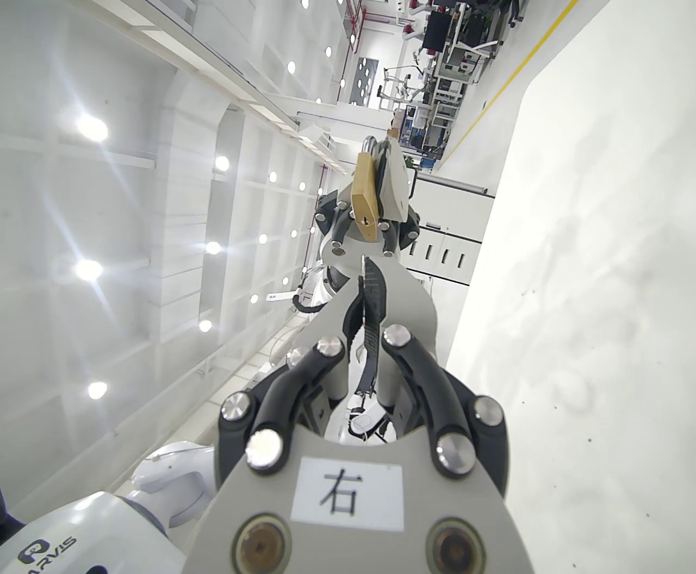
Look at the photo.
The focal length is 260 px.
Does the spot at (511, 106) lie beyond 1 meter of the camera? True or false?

True

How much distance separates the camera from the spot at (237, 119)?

Around 422.0 centimeters

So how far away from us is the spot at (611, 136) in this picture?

Around 22.8 centimeters

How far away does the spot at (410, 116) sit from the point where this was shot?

Around 553.6 centimeters

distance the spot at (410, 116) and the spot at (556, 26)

Around 391.5 centimeters

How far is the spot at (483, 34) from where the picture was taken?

Around 359.7 centimeters

